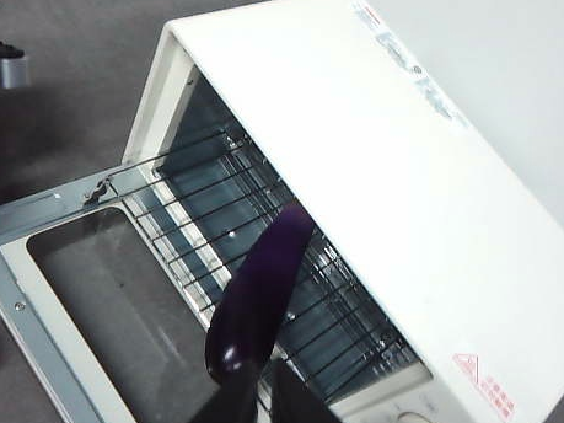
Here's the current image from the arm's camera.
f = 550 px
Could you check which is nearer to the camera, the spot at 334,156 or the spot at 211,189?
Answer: The spot at 334,156
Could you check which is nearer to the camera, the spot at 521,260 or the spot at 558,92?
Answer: The spot at 521,260
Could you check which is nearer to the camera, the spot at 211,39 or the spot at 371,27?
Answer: The spot at 211,39
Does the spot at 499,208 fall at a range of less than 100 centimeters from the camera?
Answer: Yes
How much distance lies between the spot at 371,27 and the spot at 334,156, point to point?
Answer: 16.2 centimeters
